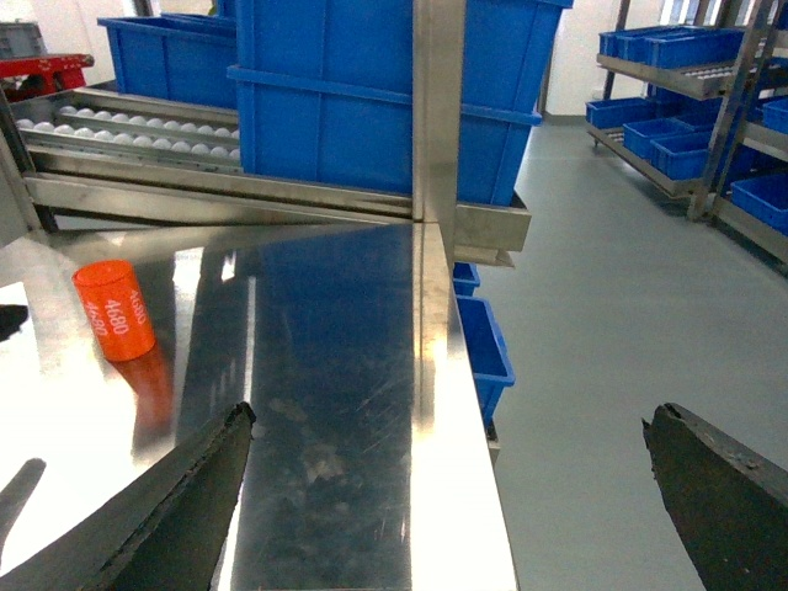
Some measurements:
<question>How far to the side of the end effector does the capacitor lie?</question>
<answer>left 10.5 inches</answer>
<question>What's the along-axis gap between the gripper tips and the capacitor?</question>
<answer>11.5 inches</answer>
